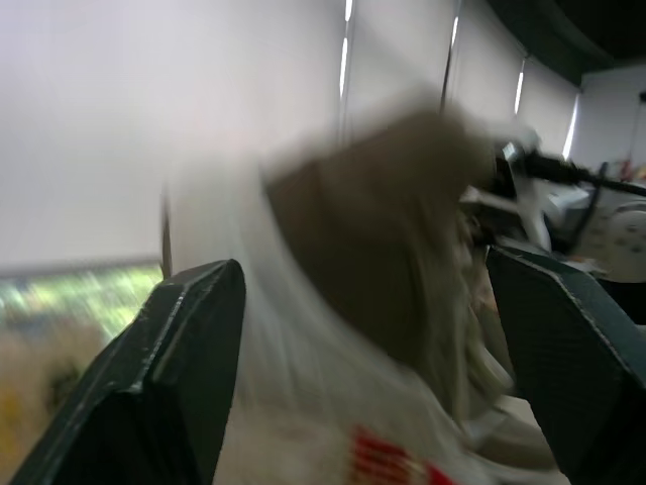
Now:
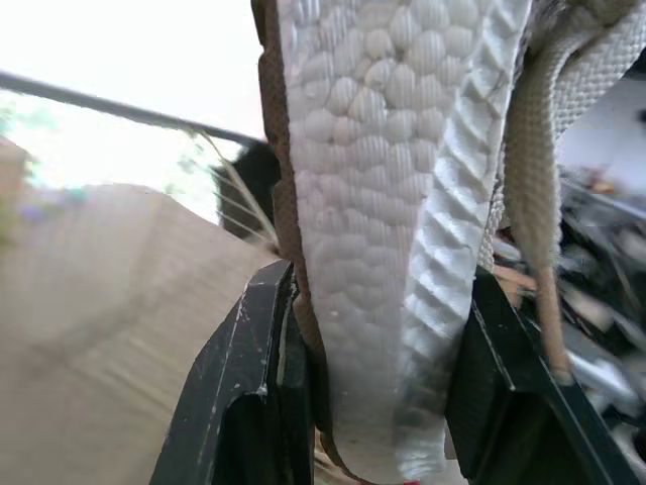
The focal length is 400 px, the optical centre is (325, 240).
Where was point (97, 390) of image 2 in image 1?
out of view
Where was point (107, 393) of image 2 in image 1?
out of view
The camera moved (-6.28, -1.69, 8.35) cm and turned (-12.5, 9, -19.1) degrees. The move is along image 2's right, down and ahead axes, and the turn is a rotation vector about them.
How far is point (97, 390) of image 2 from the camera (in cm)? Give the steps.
In image 1: out of view, so can't triangulate
Estimated depth ~ 31.8 cm
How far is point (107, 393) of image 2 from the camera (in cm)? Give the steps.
In image 1: out of view, so can't triangulate
Estimated depth ~ 32.1 cm
